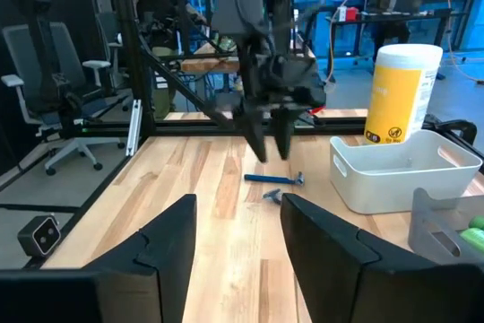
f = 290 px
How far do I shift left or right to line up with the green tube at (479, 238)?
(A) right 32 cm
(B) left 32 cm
A
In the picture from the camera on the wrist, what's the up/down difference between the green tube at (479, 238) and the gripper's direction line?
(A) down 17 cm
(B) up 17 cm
A
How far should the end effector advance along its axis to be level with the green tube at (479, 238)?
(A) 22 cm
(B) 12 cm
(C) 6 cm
A
